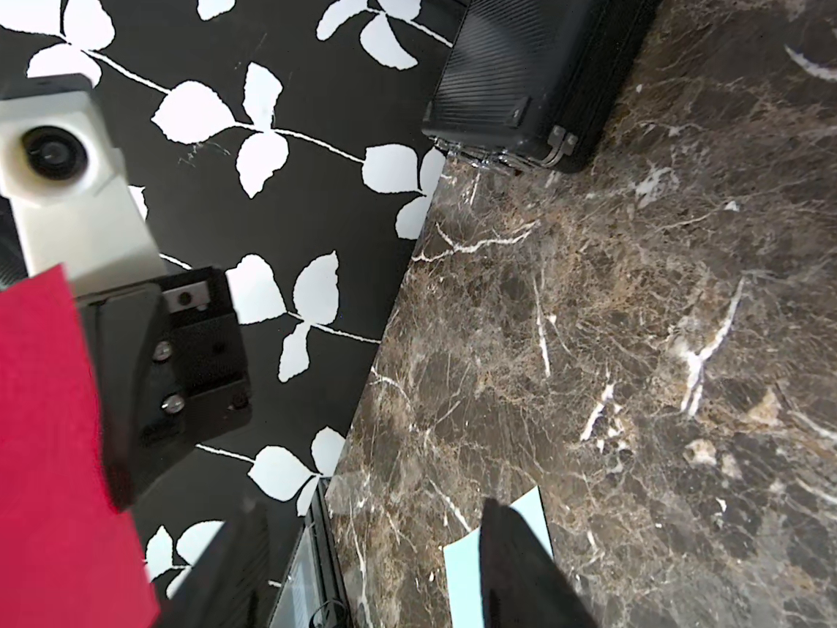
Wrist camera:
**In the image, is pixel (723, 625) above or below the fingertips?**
Below

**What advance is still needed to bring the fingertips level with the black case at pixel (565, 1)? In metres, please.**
Around 0.36 m

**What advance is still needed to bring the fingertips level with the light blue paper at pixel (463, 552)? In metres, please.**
Around 0.18 m

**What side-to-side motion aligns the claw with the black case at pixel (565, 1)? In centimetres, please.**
Right by 15 cm

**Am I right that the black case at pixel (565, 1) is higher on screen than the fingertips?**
Yes

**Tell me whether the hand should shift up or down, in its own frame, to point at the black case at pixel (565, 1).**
Up

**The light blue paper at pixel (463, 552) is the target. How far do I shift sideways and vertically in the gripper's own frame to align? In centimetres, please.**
Right by 7 cm, down by 29 cm

